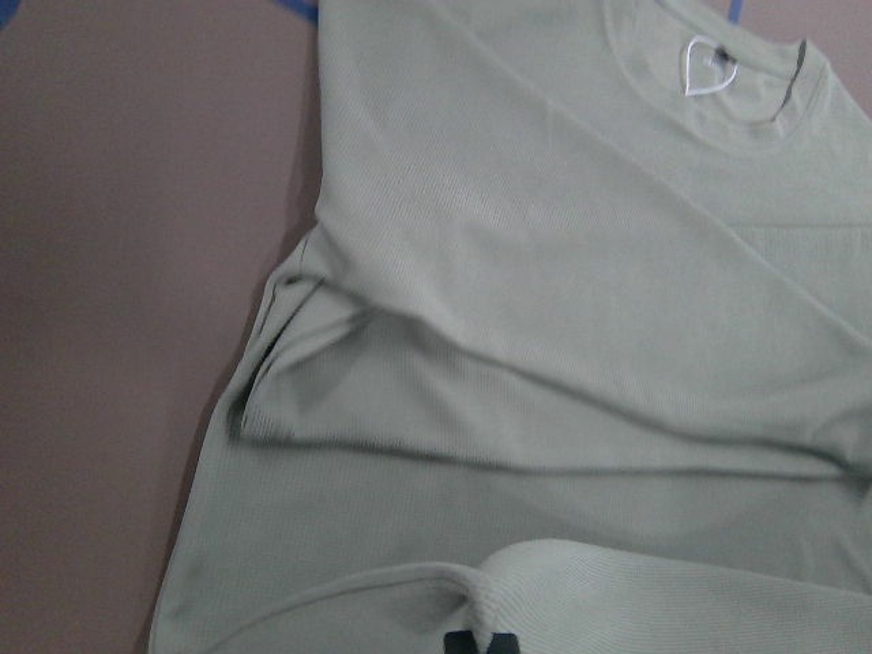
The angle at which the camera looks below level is 67 deg.
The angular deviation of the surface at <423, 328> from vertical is 90 deg.
